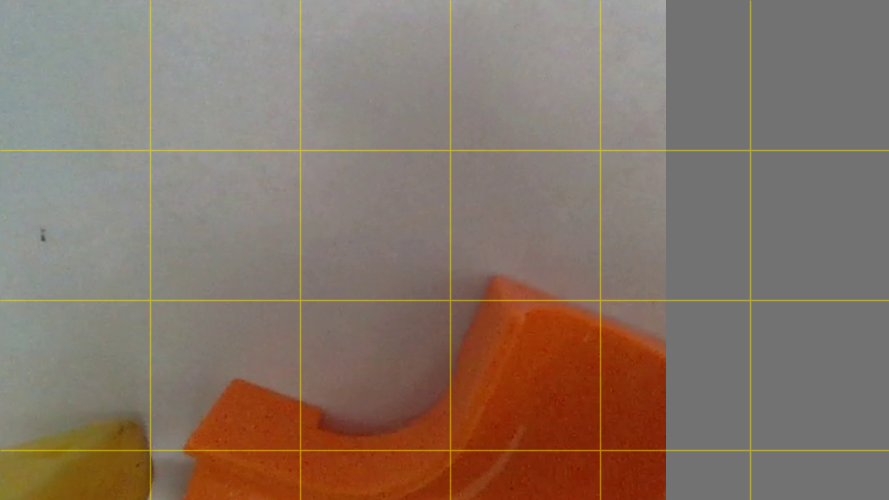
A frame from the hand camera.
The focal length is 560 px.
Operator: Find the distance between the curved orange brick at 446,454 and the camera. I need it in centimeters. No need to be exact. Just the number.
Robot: 8
